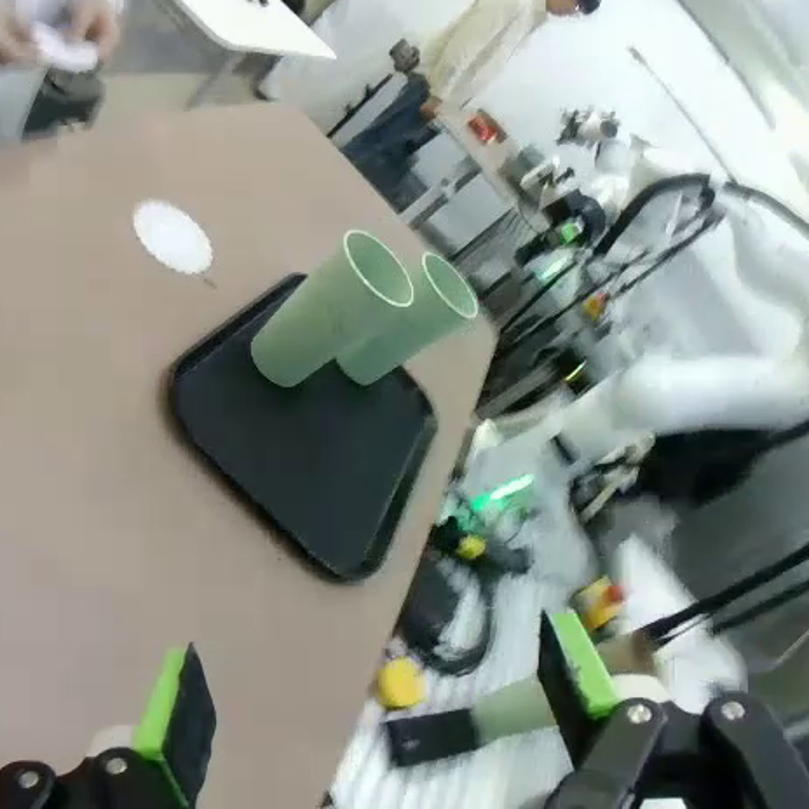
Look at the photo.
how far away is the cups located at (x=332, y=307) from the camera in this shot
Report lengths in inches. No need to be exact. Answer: approximately 22 inches
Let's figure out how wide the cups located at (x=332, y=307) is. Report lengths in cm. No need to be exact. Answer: approximately 7 centimeters
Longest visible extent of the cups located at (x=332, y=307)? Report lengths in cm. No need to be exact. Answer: approximately 16 centimeters
